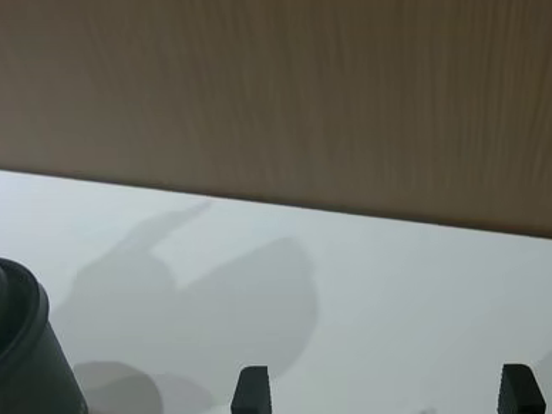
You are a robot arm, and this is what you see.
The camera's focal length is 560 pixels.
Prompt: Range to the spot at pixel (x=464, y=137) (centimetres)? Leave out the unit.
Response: 34.3

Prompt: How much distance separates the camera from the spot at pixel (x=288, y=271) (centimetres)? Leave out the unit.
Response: 37.4

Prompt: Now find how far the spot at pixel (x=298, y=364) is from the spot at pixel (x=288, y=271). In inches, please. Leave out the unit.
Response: 3.0

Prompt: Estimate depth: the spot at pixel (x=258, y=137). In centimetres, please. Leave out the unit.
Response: 41.2

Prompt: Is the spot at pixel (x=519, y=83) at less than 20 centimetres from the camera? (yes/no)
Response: No

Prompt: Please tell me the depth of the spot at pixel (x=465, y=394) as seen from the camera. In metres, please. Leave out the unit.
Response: 0.278

